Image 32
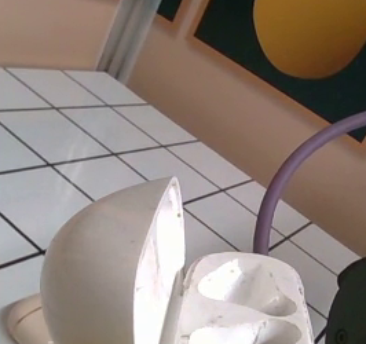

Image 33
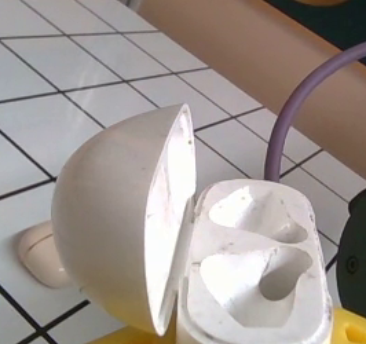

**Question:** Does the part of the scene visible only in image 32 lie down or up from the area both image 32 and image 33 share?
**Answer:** up

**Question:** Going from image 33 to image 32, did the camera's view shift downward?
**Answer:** no

